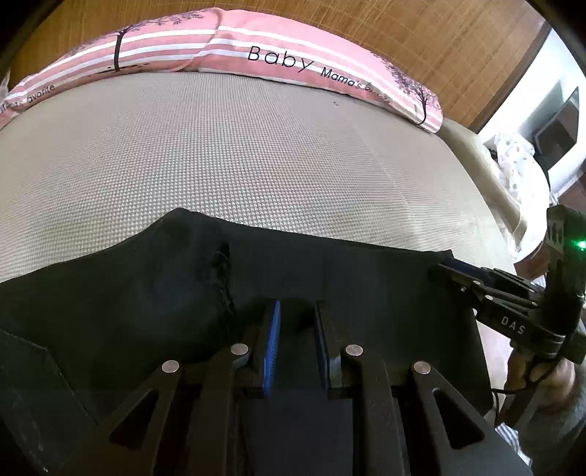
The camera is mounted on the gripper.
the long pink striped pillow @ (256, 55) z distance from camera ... 22 centimeters
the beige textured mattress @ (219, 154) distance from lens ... 17 centimeters
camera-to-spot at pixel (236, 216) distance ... 15 centimeters
